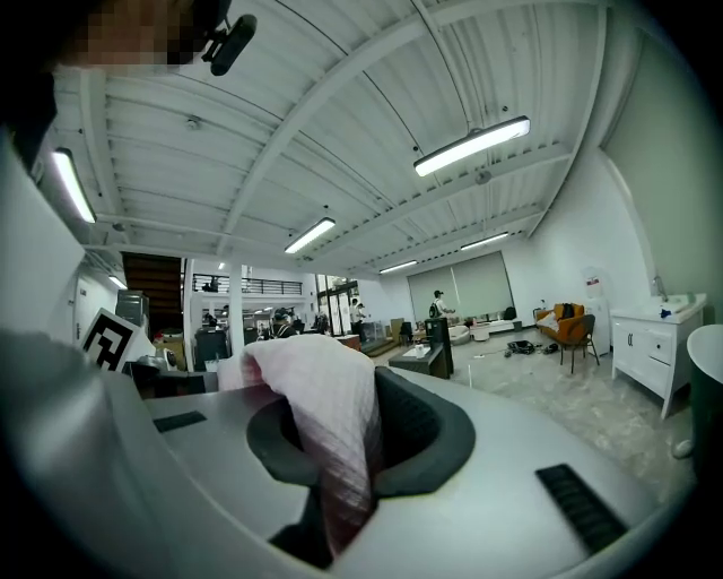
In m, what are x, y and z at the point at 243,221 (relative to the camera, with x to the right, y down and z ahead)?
(-1.912, -0.986, 2.335)

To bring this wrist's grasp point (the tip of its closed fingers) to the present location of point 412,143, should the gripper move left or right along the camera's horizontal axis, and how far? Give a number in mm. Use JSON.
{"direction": "right", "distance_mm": 534}

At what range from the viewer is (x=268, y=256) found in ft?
12.299

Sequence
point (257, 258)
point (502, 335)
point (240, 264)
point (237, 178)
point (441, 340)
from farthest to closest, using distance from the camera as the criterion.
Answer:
1. point (502, 335)
2. point (257, 258)
3. point (240, 264)
4. point (441, 340)
5. point (237, 178)

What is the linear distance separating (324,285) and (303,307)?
37.54 inches

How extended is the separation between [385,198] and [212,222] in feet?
9.080

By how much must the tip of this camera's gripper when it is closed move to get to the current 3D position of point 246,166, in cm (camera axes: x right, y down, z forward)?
(-124.6, -130.5, 132.5)

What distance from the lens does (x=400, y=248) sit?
177.41 inches

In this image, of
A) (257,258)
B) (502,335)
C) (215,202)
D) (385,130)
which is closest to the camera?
(385,130)

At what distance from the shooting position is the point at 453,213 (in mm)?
2952

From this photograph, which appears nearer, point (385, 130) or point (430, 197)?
point (385, 130)

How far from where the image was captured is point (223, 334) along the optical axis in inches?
109.90

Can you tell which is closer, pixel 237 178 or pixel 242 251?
pixel 237 178

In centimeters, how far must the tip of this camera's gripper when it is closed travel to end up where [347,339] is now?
476.8

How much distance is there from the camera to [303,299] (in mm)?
5167

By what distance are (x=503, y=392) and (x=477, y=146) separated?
277.8 centimetres

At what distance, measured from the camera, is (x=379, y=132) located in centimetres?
134.2

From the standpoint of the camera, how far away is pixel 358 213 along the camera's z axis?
2.703 metres

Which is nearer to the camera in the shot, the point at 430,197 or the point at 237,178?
the point at 237,178

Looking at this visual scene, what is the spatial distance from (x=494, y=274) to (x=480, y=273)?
0.381 m

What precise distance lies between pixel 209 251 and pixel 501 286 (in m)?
7.064

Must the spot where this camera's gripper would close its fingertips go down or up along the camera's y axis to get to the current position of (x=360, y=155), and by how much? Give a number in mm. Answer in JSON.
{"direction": "up", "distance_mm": 1425}

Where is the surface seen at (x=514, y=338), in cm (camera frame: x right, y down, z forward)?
(396.2, 146.6, 348.9)

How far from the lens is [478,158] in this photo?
5.350 feet

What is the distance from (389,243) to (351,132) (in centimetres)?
294.8

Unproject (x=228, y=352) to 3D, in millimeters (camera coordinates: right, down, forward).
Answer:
(-2777, 1445, 2874)

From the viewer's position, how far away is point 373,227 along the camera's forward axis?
113.79 inches
